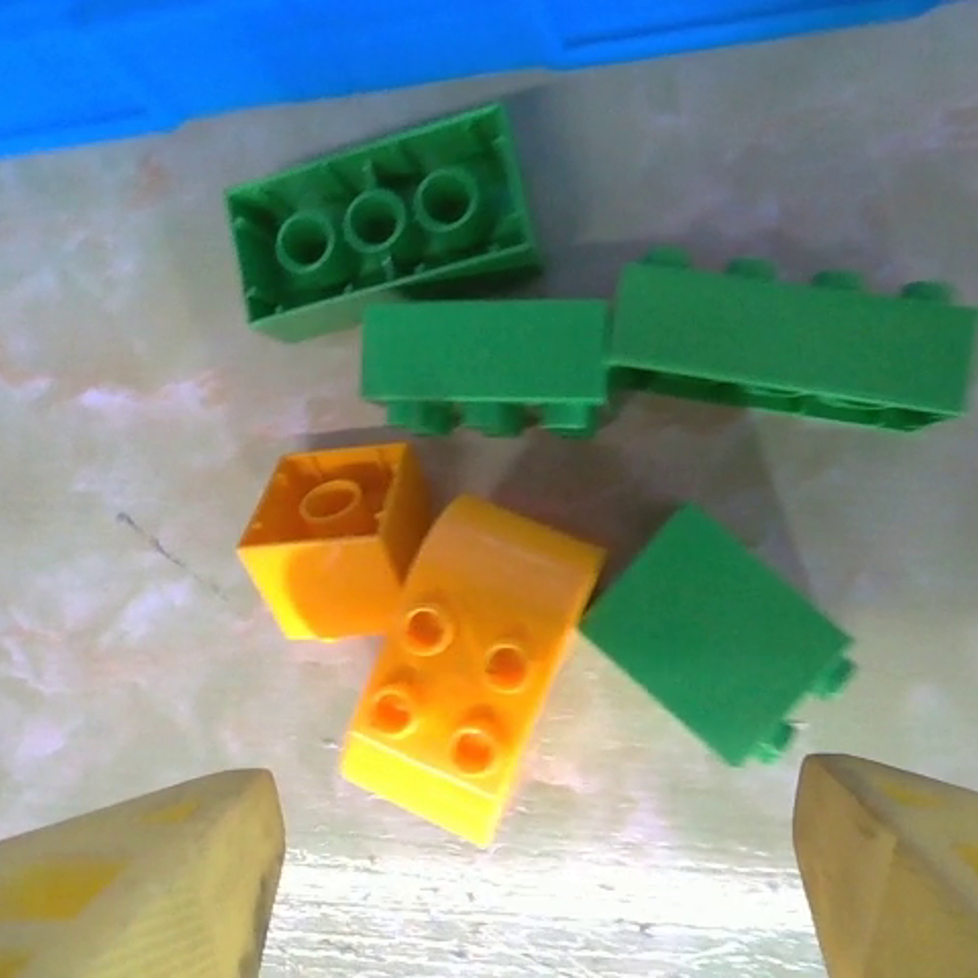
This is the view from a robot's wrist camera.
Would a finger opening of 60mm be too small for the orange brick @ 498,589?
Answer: No
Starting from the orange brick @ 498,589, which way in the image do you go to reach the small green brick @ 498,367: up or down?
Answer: Up
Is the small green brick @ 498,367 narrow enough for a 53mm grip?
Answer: Yes
